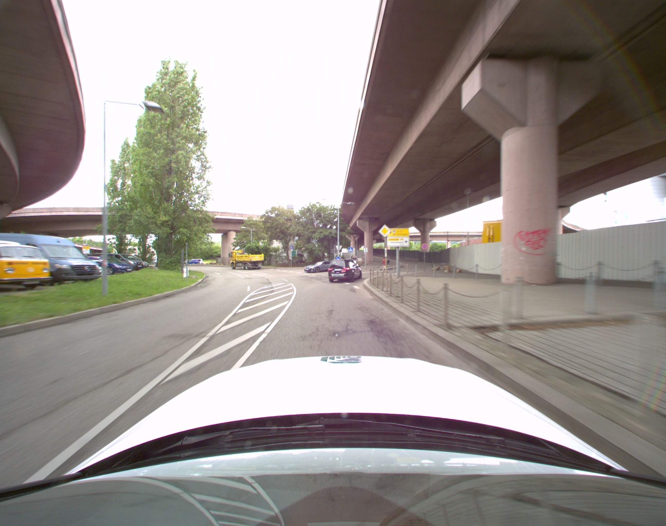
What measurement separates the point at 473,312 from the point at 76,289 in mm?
14761

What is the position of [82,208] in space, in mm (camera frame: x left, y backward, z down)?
(51280, -50087, -10501)

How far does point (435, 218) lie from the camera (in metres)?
59.0

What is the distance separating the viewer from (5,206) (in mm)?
31382

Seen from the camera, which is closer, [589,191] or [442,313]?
[442,313]

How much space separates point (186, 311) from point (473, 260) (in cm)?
2222

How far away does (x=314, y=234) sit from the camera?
44563 mm

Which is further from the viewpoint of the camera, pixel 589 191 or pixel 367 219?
pixel 367 219

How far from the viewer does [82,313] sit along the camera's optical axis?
25.6ft

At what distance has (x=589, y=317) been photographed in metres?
5.18

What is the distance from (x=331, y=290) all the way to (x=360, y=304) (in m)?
4.70

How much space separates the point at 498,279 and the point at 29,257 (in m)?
22.4

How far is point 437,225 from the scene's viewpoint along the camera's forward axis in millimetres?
58918

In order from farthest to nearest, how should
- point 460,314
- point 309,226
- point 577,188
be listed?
point 309,226, point 577,188, point 460,314

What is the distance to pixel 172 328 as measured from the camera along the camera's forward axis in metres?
6.25

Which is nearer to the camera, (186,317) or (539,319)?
(539,319)

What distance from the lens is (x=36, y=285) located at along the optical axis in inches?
440

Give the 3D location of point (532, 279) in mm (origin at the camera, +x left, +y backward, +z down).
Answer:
(-8286, -10584, 739)

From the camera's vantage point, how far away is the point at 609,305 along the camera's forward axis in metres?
6.09

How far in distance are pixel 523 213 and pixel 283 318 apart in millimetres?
10907

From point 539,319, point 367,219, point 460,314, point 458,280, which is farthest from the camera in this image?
point 367,219

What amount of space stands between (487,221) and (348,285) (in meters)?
14.8

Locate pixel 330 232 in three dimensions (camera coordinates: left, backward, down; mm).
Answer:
(1411, -49964, -5661)
